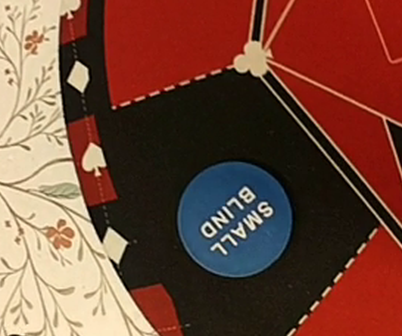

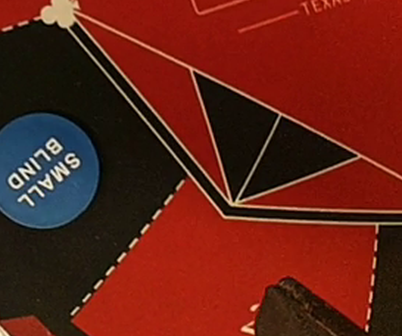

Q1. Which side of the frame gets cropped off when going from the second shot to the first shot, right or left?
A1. right

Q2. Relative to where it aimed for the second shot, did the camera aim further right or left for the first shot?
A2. left

